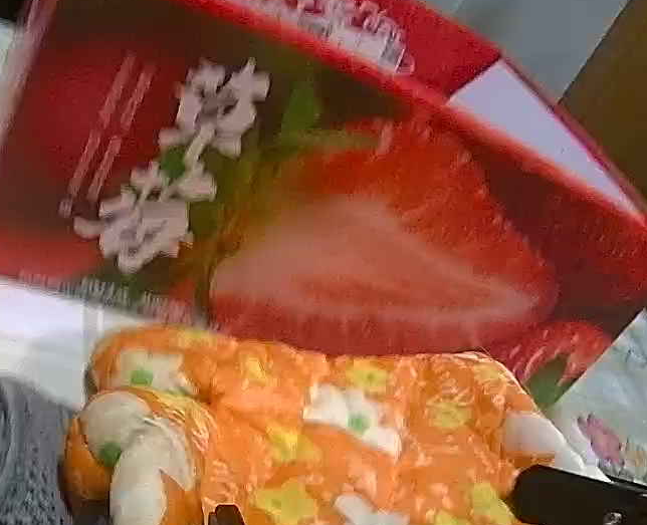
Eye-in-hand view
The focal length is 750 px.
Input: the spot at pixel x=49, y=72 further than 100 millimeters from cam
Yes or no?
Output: yes
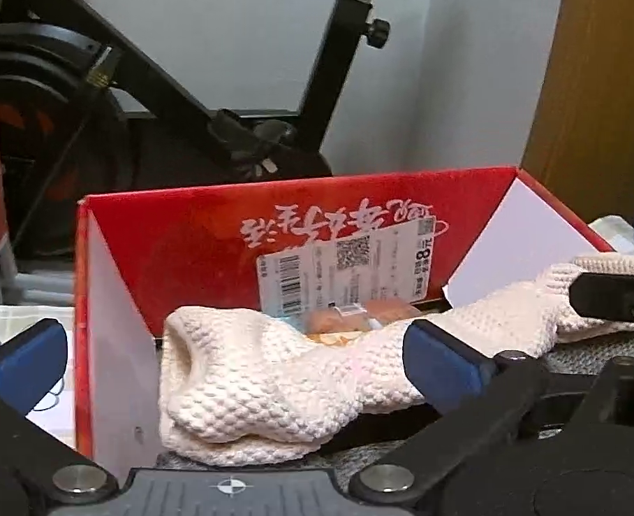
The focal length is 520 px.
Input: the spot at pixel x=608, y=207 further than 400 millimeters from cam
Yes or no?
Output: yes
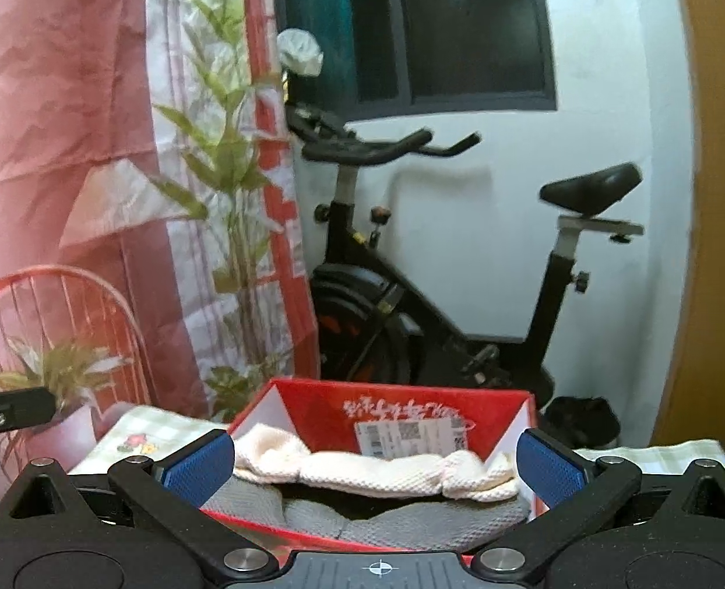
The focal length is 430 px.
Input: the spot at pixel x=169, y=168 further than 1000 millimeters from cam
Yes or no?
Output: no
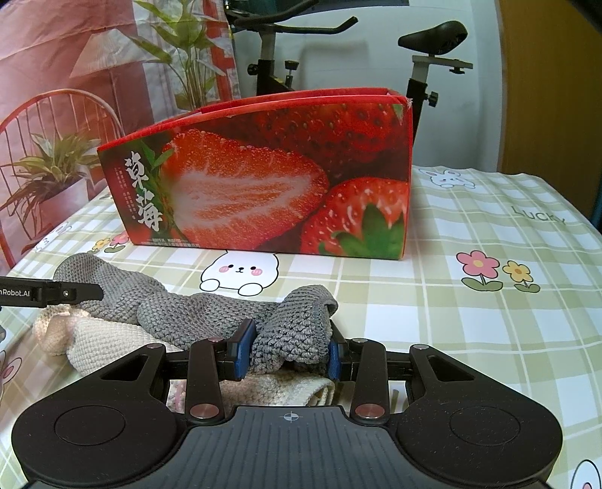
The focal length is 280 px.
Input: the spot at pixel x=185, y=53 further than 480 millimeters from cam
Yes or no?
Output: yes
